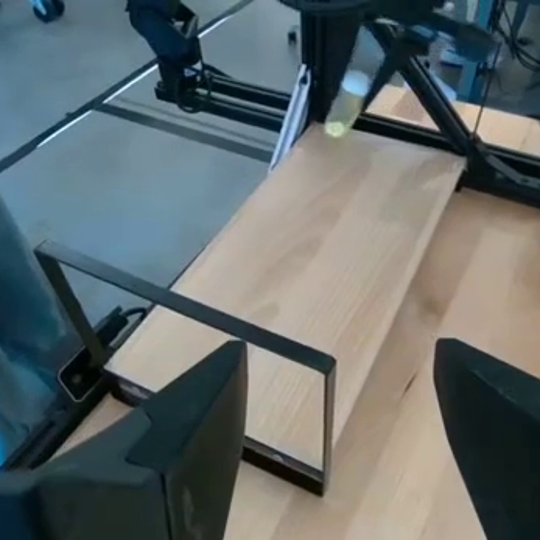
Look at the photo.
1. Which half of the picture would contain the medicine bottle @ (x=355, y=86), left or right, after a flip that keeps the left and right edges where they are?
right
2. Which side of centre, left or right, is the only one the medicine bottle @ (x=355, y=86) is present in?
right
